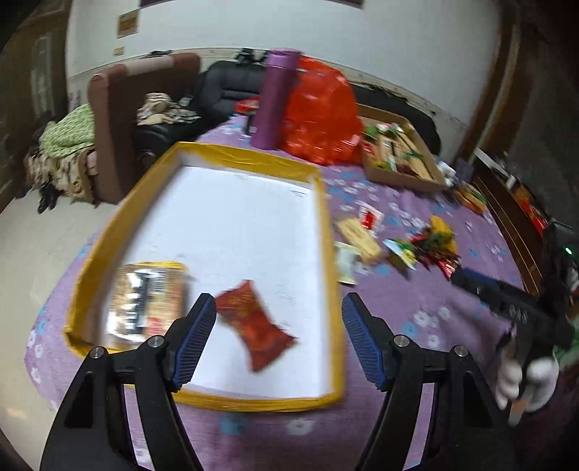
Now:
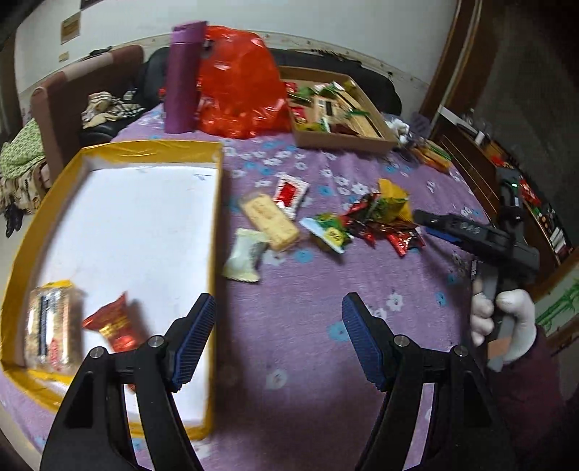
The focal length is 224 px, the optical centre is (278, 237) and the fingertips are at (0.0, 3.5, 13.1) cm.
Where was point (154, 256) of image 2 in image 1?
[266, 254]
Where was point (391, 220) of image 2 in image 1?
[443, 250]
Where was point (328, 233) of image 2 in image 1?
[405, 254]
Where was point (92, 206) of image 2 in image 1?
[190, 199]
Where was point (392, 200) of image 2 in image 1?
[446, 234]
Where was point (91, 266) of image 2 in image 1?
[195, 253]
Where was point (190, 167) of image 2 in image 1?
[285, 183]
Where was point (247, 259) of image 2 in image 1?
[348, 267]
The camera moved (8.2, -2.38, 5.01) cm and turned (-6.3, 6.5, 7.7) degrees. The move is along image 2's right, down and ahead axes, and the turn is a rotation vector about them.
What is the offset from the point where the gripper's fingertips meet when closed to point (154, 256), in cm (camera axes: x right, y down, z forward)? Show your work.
Same point in image 1: (266, 254)
Lens distortion: too large to triangulate
Estimated depth ≈ 19.7 cm
Right of the camera ≈ -12.3 cm
Down from the camera ≈ 1.8 cm
Offset = (right, down, depth) − fingertips = (-12.3, 1.8, 19.7) − (0.0, 3.5, 13.1) = (-12.3, -1.7, 6.6) cm
Would closing now pinch that exact spot? no
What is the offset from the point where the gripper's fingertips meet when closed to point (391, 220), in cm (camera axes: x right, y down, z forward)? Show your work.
Same point in image 1: (443, 250)
Lens distortion: too large to triangulate
Estimated depth ≈ 27.0 cm
Right of the camera ≈ 15.0 cm
Down from the camera ≈ -2.3 cm
Offset = (right, down, depth) − fingertips = (15.0, -2.3, 27.0) − (0.0, 3.5, 13.1) = (15.0, -5.8, 13.9) cm
Would closing now pinch that exact spot? no
